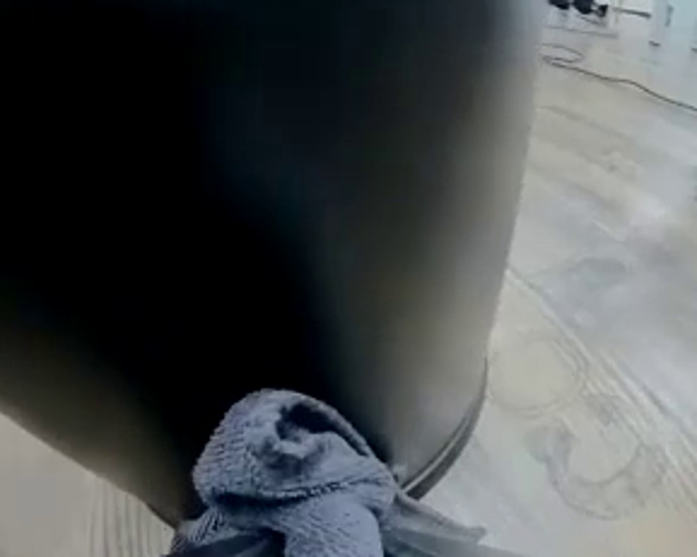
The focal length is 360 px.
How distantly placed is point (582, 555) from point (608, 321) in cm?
14.0

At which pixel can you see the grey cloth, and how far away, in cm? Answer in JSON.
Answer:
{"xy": [293, 464], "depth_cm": 8.2}

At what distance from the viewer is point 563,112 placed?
505 millimetres

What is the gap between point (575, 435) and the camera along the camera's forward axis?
148 mm

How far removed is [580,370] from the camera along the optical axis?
6.91 inches

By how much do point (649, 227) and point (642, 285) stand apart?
0.288 ft

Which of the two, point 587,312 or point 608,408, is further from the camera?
point 587,312

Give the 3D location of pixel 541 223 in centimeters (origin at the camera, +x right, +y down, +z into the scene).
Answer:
(15.7, -4.9, 28.5)

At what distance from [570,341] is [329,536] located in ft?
0.59

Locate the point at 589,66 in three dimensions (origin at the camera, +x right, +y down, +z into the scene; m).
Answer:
(0.589, -0.547, 0.786)

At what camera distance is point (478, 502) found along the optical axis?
132 mm

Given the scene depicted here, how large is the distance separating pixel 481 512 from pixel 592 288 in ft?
0.56

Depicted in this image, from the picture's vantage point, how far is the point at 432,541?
0.251ft

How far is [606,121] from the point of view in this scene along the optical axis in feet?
1.55

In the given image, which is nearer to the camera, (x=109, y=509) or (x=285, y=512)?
(x=285, y=512)

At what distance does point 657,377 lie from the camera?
163 millimetres

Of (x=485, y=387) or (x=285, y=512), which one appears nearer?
(x=285, y=512)

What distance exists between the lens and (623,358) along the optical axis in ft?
0.58
